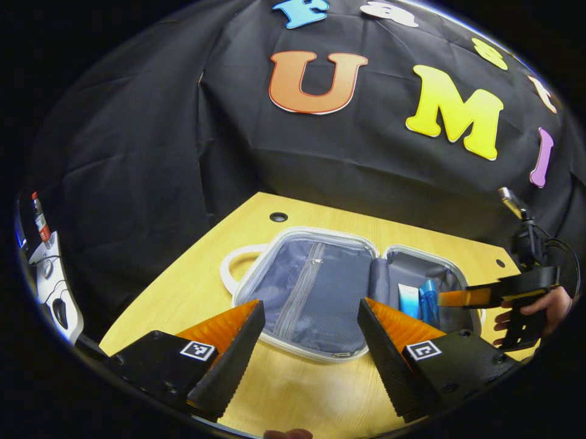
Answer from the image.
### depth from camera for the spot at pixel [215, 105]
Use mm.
492

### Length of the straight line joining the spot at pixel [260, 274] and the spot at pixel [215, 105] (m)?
0.592

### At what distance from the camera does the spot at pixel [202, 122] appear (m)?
0.513

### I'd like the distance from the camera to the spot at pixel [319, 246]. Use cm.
37.7

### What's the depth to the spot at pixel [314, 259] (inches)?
13.5

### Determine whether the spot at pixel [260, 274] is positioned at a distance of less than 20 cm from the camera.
no

